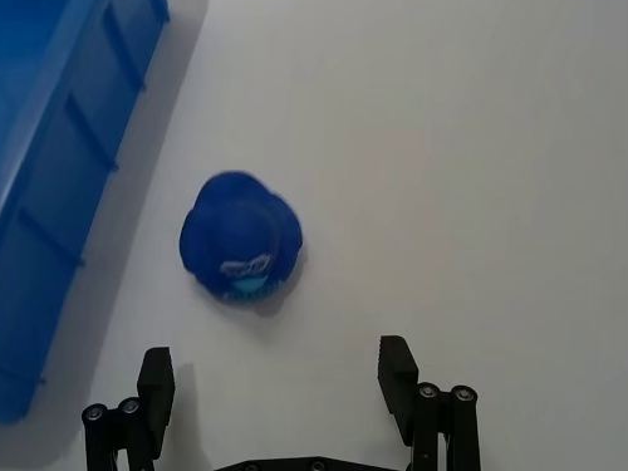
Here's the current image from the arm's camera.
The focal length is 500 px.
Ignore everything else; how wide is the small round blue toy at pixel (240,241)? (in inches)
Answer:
Around 1.8 inches across.
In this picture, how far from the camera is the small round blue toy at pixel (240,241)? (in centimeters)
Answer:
It's about 16.6 centimeters away.
